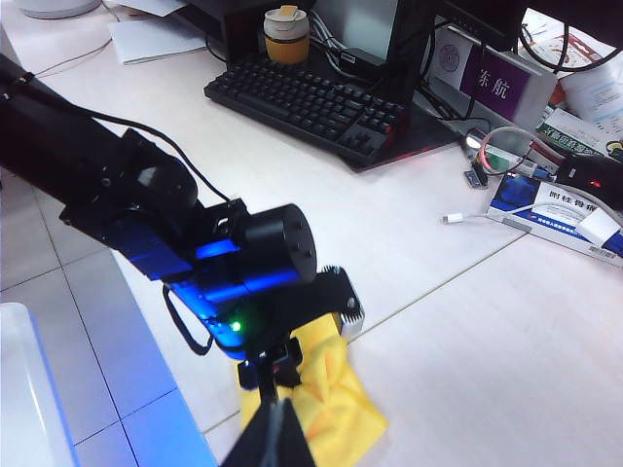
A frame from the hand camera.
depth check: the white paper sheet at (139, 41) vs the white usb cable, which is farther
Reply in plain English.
The white paper sheet, by depth.
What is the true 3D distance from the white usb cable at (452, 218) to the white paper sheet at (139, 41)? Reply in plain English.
Roughly 79.3 centimeters in a straight line.
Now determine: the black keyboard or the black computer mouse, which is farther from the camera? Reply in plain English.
The black keyboard is the farther one.
